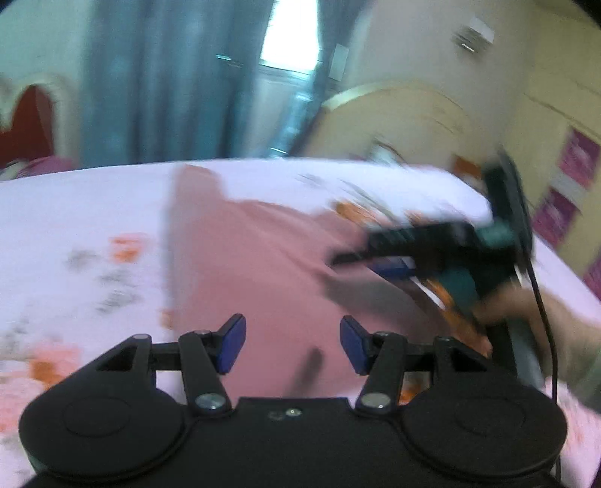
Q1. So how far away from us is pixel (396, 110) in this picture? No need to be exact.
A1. 59 inches

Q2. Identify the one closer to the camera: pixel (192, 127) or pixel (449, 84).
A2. Pixel (192, 127)

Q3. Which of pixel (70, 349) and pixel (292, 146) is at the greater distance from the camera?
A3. Pixel (292, 146)

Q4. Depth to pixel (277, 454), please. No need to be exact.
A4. 2 inches

